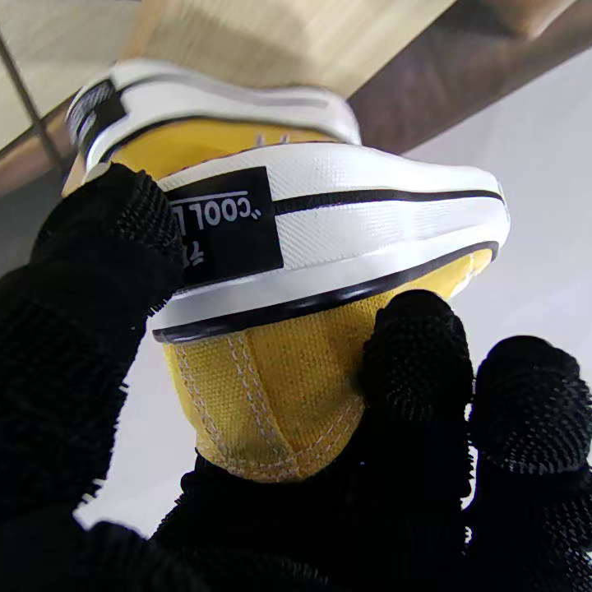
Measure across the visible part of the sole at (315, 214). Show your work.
Real size ≈ 4.3 cm
Edge pixels: (298, 144), (338, 305)
Apparent size = sqrt((338 - 298)^2 + (305 - 144)^2) = 166 px
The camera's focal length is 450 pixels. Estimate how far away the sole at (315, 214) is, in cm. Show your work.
Distance = focal length * real size / apparent size = 450 * 4.3 / 166 = 11.7 cm
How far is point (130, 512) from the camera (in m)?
0.55
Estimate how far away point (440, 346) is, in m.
0.10
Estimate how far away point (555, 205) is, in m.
0.36
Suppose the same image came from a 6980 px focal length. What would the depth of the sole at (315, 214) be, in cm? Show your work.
Distance = focal length * real size / apparent size = 6980 * 4.3 / 166 = 180.8 cm
